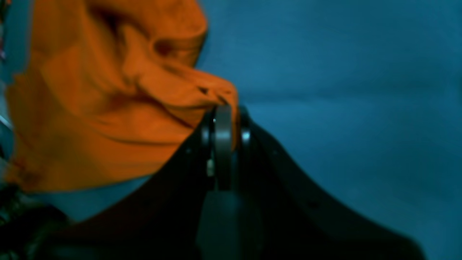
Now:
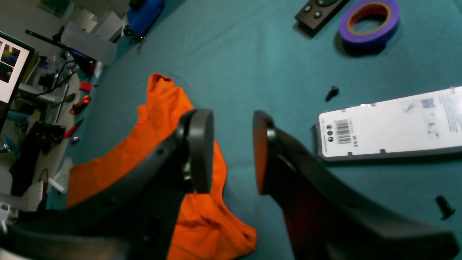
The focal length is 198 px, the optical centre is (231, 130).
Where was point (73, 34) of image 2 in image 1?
out of view
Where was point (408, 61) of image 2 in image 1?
out of view
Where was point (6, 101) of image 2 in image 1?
out of view
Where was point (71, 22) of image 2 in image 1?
out of view
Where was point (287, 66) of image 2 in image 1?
out of view
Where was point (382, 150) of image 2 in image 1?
out of view
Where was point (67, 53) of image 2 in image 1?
out of view
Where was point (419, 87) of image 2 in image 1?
out of view
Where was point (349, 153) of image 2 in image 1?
out of view
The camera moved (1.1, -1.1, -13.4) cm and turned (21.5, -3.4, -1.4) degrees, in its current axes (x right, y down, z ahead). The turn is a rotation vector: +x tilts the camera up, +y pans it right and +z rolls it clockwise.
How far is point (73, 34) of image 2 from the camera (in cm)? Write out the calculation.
Same point in image 1: out of view, so can't triangulate
Depth ≈ 56.6 cm
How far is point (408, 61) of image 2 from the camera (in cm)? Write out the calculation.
Same point in image 1: out of view, so can't triangulate
Depth ≈ 18.5 cm
